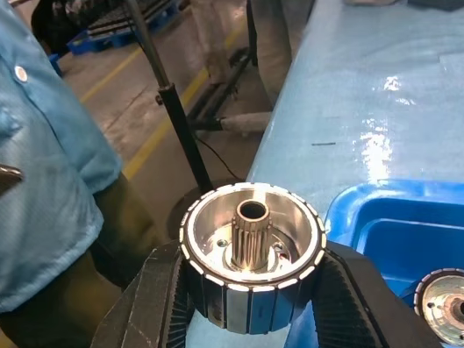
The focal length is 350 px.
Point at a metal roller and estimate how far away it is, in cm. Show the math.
Location: (253, 240)
Edge pixels: (242, 183), (270, 330)
Apparent size = sqrt((270 - 242)^2 + (330 - 183)^2) = 150 px
Real size ≈ 4.0 cm
Distance from the camera = focal length * real size / apparent size = 350 * 4.0 / 150 = 9.3 cm
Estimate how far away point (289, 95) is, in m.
0.393
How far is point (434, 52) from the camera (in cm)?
36.9
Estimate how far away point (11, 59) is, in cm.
42.9
